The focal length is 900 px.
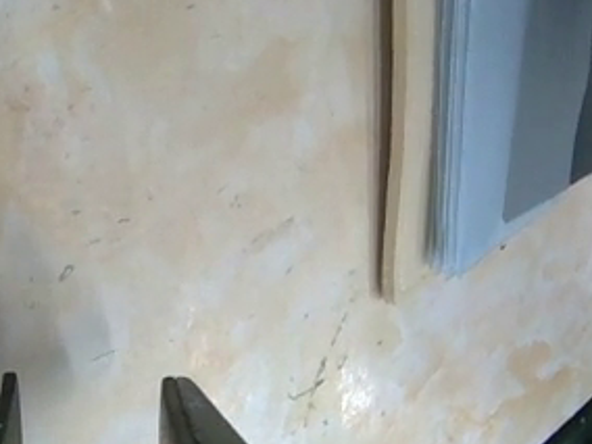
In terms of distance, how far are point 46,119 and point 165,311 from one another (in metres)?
0.05

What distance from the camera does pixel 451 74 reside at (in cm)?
20.8

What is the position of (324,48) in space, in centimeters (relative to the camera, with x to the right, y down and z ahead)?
(0.4, -3.4, 18.8)

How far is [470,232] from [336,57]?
0.206 ft

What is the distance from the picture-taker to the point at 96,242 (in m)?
0.15

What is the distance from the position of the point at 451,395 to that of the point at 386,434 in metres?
0.03

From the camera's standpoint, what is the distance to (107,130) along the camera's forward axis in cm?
14.9

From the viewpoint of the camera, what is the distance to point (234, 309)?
187 millimetres

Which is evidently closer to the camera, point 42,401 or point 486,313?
point 42,401

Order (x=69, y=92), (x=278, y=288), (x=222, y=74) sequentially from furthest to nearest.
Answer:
(x=278, y=288) > (x=222, y=74) > (x=69, y=92)

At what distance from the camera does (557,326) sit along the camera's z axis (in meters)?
0.32

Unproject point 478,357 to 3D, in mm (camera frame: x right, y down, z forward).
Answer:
(51, 40, 278)

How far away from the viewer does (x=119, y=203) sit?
15.5 cm

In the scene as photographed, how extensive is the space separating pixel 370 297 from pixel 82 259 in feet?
0.30

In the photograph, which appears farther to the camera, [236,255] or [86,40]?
[236,255]

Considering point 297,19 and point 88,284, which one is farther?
point 297,19

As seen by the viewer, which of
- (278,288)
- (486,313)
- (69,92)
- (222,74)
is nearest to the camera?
(69,92)

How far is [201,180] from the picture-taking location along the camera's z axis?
0.557 ft

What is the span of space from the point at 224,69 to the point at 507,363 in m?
0.16

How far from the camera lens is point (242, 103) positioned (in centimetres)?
17.3

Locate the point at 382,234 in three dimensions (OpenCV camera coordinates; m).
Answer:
(0.019, 0.003, 0.222)

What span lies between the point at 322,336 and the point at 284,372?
0.01 meters

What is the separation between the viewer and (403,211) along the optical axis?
0.724ft
